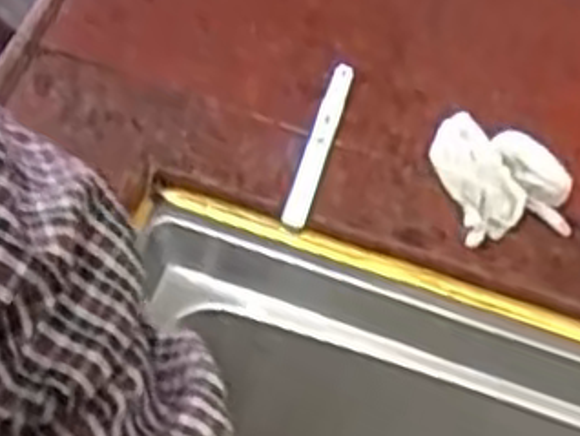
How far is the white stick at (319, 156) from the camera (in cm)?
59.5
